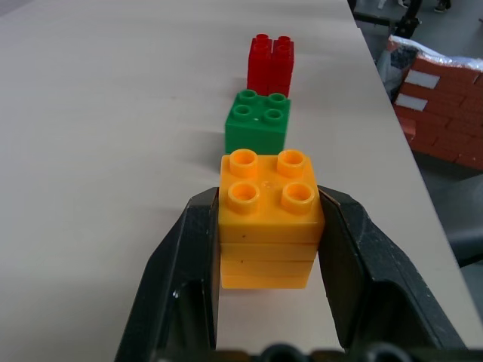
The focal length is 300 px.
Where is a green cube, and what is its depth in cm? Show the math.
Position in the image: (257, 120)
Opposite edges: (226, 119), (286, 127)
Span in the image = √((286 − 226)² + (127 − 119)²) = 61 px
Real span ≈ 3.0 cm
Distance from the camera = focal length × real span / span in the image = 300 × 3.0 / 61 = 14.8 cm
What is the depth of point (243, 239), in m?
0.089
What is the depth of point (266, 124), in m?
0.147
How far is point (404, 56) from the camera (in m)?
1.065
